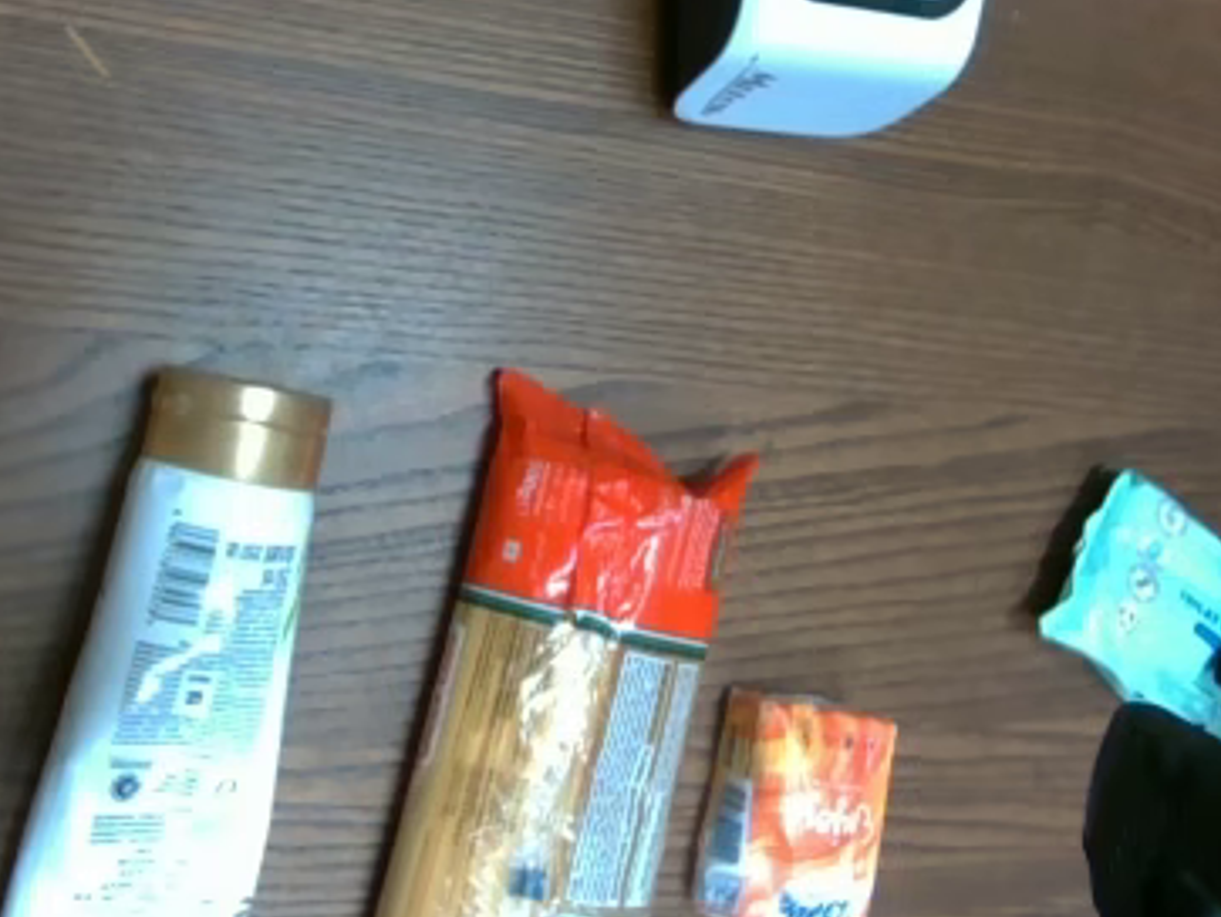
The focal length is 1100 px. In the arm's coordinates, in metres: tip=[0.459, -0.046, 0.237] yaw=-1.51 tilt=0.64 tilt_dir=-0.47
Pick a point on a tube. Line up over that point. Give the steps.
Tube: at (139, 858)
Where the gripper would land: (214, 565)
Error right in the image ~ -0.016 m
Error up in the image ~ -0.076 m
Image right, in the arm's axes = (cos(yaw), sin(yaw)) = (cos(-1.51), sin(-1.51)) = (0.061, -0.998)
Image up, in the arm's axes = (-sin(yaw), cos(yaw)) = (0.998, 0.061)
Move = error right * image right + error up * image up = -0.016 * (0.061, -0.998) + (-0.076) * (0.998, 0.061) = (-0.077, 0.011) m
New position = tip + move = (0.459, -0.046) + (-0.077, 0.011) = (0.382, -0.035) m
Distance to move = sqrt((-0.077)**2 + 0.011**2) = 0.078 m
Lined up already (within 0.02 m)? 0.078 >= 0.02, so no
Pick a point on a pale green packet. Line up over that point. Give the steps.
Pale green packet: at (1168, 598)
Where the gripper would land: (214, 565)
Error right in the image ~ 0.371 m
Error up in the image ~ -0.023 m
Image right, in the arm's axes = (cos(yaw), sin(yaw)) = (cos(-1.51), sin(-1.51)) = (0.061, -0.998)
Image up, in the arm's axes = (-sin(yaw), cos(yaw)) = (0.998, 0.061)
Move = error right * image right + error up * image up = 0.371 * (0.061, -0.998) + (-0.023) * (0.998, 0.061) = (0.000, -0.372) m
New position = tip + move = (0.459, -0.046) + (0.000, -0.372) = (0.459, -0.418) m
Distance to move = sqrt(0.000**2 + (-0.372)**2) = 0.372 m
Lined up already (within 0.02 m)? 0.372 >= 0.02, so no
